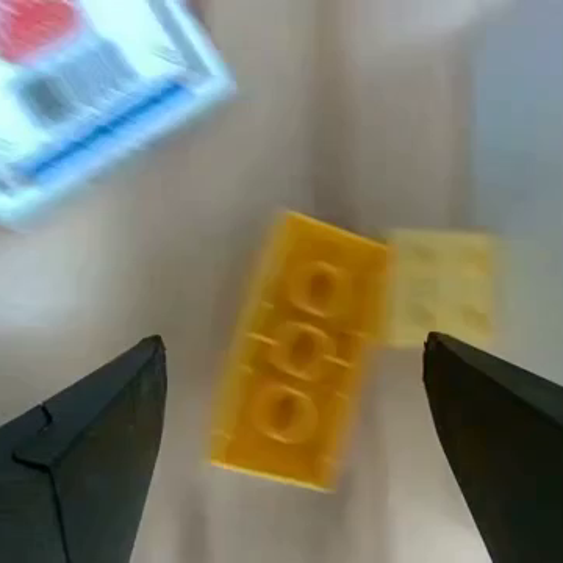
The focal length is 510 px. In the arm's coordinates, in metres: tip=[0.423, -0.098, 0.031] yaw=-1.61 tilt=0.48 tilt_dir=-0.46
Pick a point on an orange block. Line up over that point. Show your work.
Orange block: pixel (294, 351)
Spot straight below the gripper: (289, 362)
Offset right in the picture ~ 0.002 m
Offset up in the picture ~ 0.003 m
Picture right, in the arm's axes = (cos(yaw), sin(yaw)) = (cos(-1.61), sin(-1.61)) = (-0.039, -0.999)
Picture up, in the arm's axes = (-sin(yaw), cos(yaw)) = (0.999, -0.039)
Move = offset right * picture right + offset up * picture up = 0.002 * (-0.039, -0.999) + 0.003 * (0.999, -0.039) = (0.003, -0.002) m
New position = tip + move = (0.423, -0.098) + (0.003, -0.002) = (0.426, -0.100) m
Distance to move = sqrt(0.003**2 + (-0.002)**2) = 0.004 m
Lined up already (within 0.02 m)? 0.004 < 0.02, so yes
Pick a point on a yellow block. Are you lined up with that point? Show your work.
Yellow block: pixel (443, 285)
Spot straight below the gripper: (289, 362)
Offset right in the picture ~ 0.043 m
Offset up in the picture ~ 0.020 m
Picture right, in the arm's axes = (cos(yaw), sin(yaw)) = (cos(-1.61), sin(-1.61)) = (-0.039, -0.999)
Picture up, in the arm's axes = (-sin(yaw), cos(yaw)) = (0.999, -0.039)
Move = offset right * picture right + offset up * picture up = 0.043 * (-0.039, -0.999) + 0.020 * (0.999, -0.039) = (0.018, -0.044) m
New position = tip + move = (0.423, -0.098) + (0.018, -0.044) = (0.441, -0.142) m
Distance to move = sqrt(0.018**2 + (-0.044)**2) = 0.048 m
Lined up (within 0.02 m)? 0.048 >= 0.02, so no
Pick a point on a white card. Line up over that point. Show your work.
White card: pixel (30, 96)
Spot straight below the gripper: (289, 362)
Offset right in the picture ~ -0.060 m
Offset up in the picture ~ 0.060 m
Picture right, in the arm's axes = (cos(yaw), sin(yaw)) = (cos(-1.61), sin(-1.61)) = (-0.039, -0.999)
Picture up, in the arm's axes = (-sin(yaw), cos(yaw)) = (0.999, -0.039)
Move = offset right * picture right + offset up * picture up = -0.060 * (-0.039, -0.999) + 0.060 * (0.999, -0.039) = (0.062, 0.058) m
New position = tip + move = (0.423, -0.098) + (0.062, 0.058) = (0.485, -0.040) m
Distance to move = sqrt(0.062**2 + 0.058**2) = 0.085 m
Lined up already (within 0.02 m)? 0.085 >= 0.02, so no
